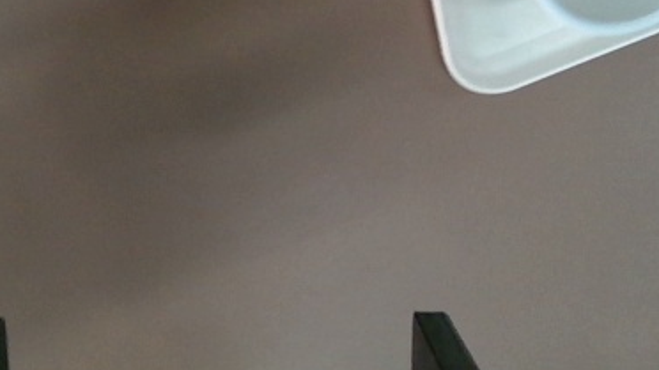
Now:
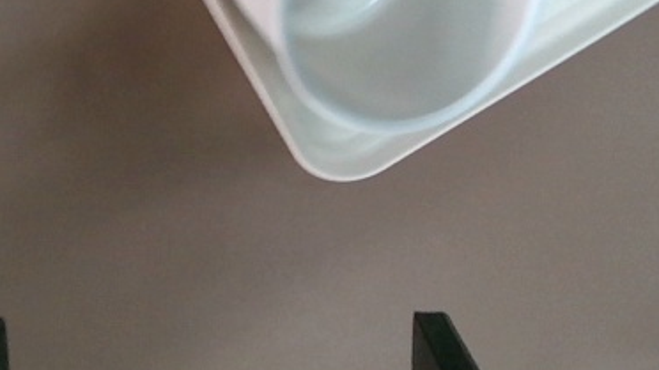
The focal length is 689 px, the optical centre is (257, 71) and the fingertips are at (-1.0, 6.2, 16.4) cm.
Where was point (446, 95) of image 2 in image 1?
[636, 9]
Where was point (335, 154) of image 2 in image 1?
[479, 68]
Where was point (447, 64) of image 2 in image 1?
out of view
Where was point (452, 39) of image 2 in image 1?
out of view
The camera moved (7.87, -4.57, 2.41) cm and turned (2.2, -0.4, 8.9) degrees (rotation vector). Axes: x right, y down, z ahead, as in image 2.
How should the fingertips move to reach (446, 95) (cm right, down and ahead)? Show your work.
Match in image 1: (636, 9)
Lens distortion: small
Without the rotation = (636, 9) rotated by (-2.2, 0.4, -8.9) degrees = (628, -23)
Parallax in x = 628 - 446 = 182 px
Pixels from centre = 628 - 257 = 371 px
Depth = (focal length × move right - pixels from centre × move ahead) / parallax = (689 × 7.87 - 371 × 2.41) / 182 = (5422.43 - 894.11) / 182 = 4528.32 / 182 = 24.9 cm
Right of the camera = (x - centre x) × depth / focal length = (446 - 257) × 24.9 / 689 = 6.8 cm
Down from the camera = (y - centre y) × depth / focal length = (95 - 71) × 24.9 / 689 = 0.9 cm
From the fingertips = (right, down, depth) - fingertips = (6.8, 0.9, 24.9) - (-1.0, 6.2, 16.4) = (7.8, -5.3, 8.5) cm
Between the fingers? no
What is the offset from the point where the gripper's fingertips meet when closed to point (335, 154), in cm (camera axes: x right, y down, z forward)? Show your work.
Match in image 1: (479, 68)
Lens distortion: small
Without the rotation = (479, 68) rotated by (-2.2, 0.4, -8.9) degrees = (483, 60)
Parallax in x = 483 - 335 = 148 px
Pixels from centre = 483 - 257 = 226 px
Depth = (focal length × move right - pixels from centre × move ahead) / parallax = (689 × 7.87 - 226 × 2.41) / 148 = (5422.43 - 544.66) / 148 = 4877.77 / 148 = 33.0 cm
Right of the camera = (x - centre x) × depth / focal length = (335 - 257) × 33.0 / 689 = 3.7 cm
Down from the camera = (y - centre y) × depth / focal length = (154 - 71) × 33.0 / 689 = 4.0 cm
From the fingertips = (right, down, depth) - fingertips = (3.7, 4.0, 33.0) - (-1.0, 6.2, 16.4) = (4.7, -2.2, 16.6) cm
Between the fingers? no
